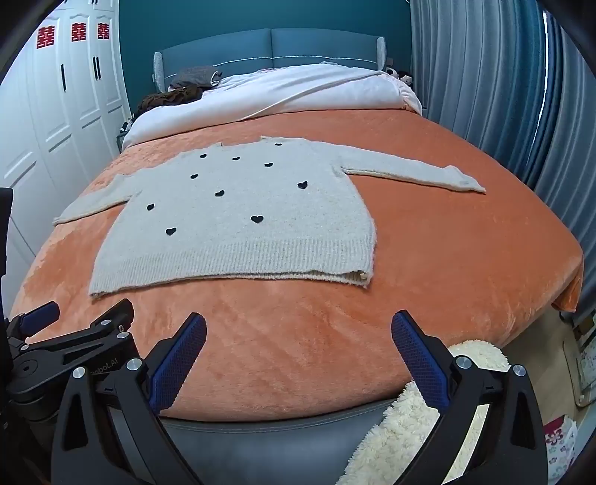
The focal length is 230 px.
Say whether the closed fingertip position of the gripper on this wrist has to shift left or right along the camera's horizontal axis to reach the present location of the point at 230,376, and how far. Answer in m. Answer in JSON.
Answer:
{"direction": "left", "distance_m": 0.073}

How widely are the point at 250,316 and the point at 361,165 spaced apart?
1.483ft

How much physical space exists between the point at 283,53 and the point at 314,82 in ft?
2.67

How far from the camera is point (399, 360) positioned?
0.724 feet

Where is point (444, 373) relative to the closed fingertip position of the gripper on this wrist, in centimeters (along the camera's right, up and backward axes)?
(5.0, -0.7, 6.9)

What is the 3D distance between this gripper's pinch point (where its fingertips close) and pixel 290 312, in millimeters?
145

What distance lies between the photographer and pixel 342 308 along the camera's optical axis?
0.890ft

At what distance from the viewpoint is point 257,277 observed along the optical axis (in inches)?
11.84

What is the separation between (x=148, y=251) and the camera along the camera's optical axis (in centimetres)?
33.5

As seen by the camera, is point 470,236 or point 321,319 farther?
point 470,236

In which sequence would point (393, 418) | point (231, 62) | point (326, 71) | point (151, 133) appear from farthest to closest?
point (231, 62) > point (326, 71) > point (151, 133) > point (393, 418)

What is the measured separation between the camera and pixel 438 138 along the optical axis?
0.81m

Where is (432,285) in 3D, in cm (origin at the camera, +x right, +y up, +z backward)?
(19.4, -5.1, -28.9)

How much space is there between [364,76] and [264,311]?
154.8 cm

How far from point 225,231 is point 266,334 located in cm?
19.1

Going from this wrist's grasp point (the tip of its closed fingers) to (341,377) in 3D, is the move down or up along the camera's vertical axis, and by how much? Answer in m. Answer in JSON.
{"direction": "down", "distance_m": 0.098}

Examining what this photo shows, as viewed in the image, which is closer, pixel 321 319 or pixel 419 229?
pixel 321 319

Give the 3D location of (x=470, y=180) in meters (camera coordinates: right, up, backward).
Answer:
(0.504, 0.204, -0.510)

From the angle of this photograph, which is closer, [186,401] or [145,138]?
[186,401]

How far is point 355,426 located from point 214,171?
0.59 metres

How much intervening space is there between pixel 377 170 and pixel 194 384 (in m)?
0.56

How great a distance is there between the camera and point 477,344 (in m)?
0.20

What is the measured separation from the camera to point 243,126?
0.86 metres

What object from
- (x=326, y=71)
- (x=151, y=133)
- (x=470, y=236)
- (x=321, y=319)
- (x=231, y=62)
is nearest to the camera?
(x=321, y=319)

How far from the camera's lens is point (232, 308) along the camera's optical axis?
0.890ft

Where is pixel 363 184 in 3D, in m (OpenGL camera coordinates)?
(0.142, 0.143, -0.473)

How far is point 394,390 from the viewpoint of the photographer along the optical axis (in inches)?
8.32
